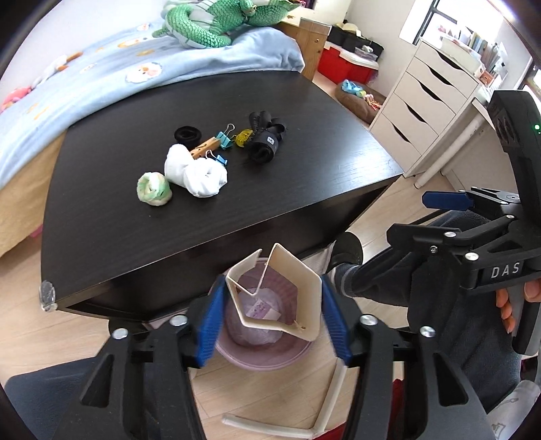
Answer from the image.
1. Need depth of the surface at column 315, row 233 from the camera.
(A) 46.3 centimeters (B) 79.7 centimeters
A
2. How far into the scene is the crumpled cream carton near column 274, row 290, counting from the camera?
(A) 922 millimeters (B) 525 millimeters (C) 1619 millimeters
B
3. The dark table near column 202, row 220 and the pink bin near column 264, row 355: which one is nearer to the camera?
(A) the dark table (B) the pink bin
A
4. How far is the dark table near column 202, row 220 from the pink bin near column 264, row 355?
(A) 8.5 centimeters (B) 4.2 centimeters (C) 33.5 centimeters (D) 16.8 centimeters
C
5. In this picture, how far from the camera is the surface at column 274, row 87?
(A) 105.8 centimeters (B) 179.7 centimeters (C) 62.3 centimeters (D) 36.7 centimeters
D
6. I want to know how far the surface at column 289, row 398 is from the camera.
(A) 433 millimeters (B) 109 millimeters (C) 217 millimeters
A
